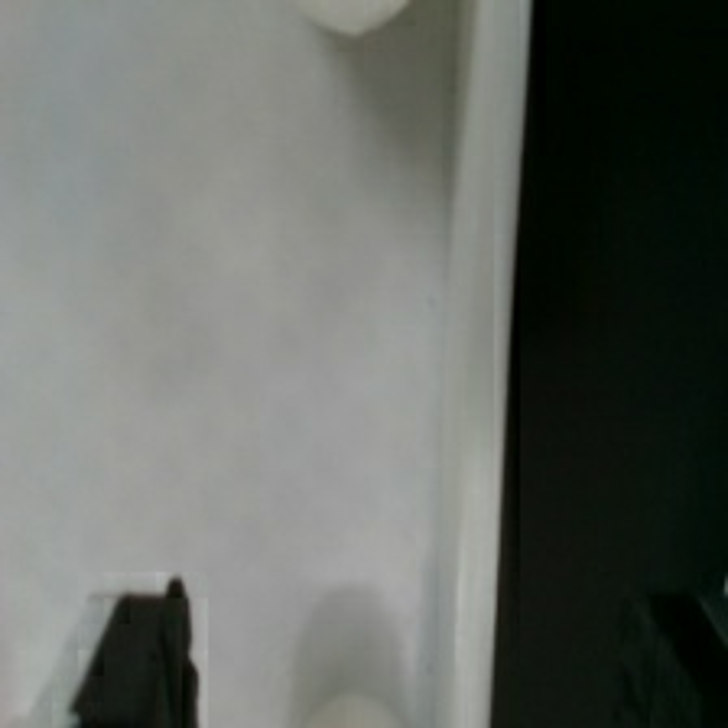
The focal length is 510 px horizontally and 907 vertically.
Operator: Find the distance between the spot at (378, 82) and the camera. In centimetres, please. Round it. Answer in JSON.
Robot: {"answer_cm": 11}
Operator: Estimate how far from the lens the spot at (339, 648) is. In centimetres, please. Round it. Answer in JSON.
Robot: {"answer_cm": 12}
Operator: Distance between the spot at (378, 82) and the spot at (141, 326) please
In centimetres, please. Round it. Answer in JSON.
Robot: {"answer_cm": 6}
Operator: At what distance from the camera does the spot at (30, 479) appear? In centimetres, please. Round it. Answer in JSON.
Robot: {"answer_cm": 12}
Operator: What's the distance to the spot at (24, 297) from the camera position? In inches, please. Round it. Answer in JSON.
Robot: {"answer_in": 4}
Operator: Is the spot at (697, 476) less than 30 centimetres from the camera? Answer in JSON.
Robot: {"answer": true}
